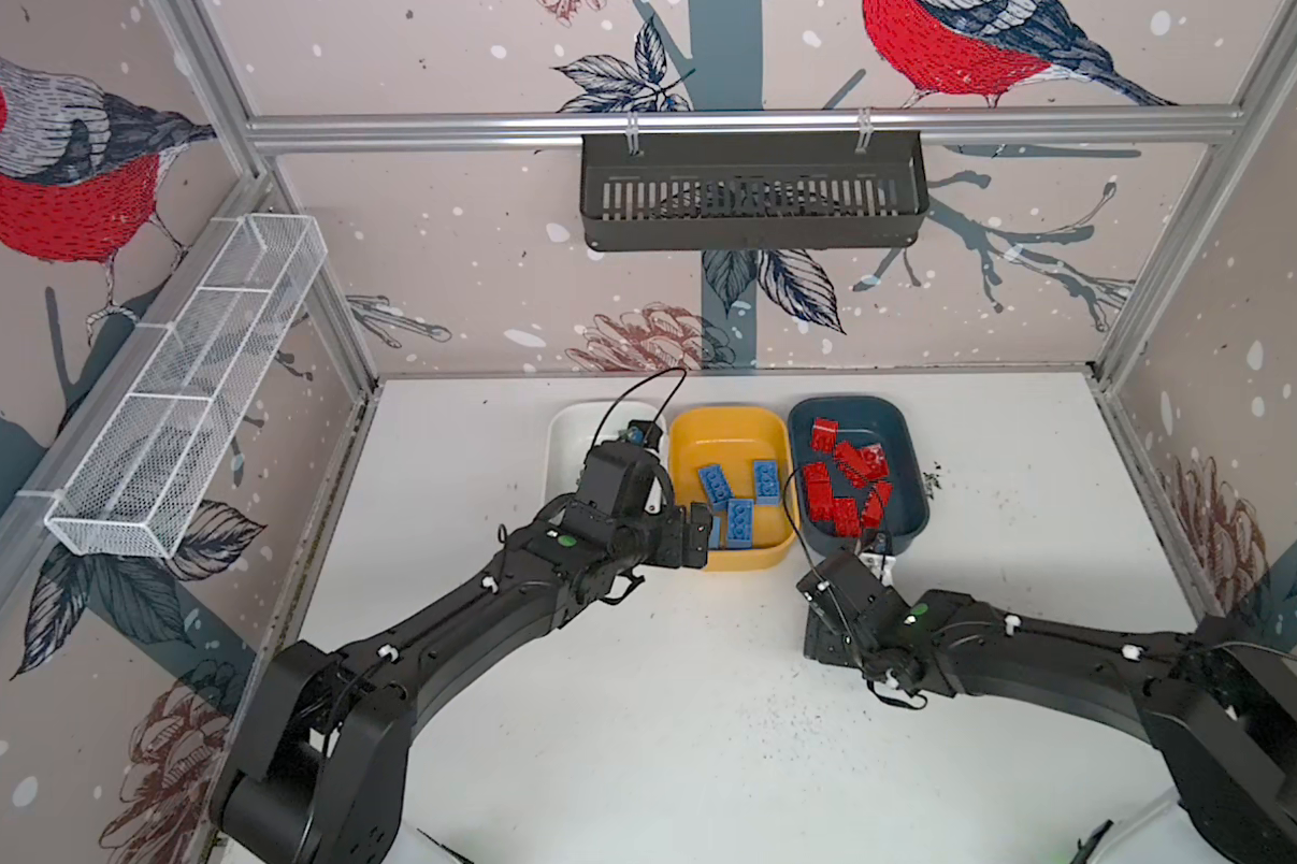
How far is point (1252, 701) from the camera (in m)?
0.498
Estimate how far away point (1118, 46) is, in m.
0.906
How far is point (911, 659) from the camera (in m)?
0.644
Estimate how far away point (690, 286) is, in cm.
115.4
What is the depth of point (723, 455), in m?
1.105
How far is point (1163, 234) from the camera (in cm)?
107.9
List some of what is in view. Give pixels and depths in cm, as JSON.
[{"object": "white wire mesh basket", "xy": [134, 492], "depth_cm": 70.7}, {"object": "black wire shelf basket", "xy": [693, 192], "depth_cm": 108.1}]
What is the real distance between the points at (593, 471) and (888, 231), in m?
0.496
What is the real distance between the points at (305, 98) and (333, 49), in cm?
7.0
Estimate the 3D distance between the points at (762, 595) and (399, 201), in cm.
70.9
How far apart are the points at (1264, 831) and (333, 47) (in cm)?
109.9
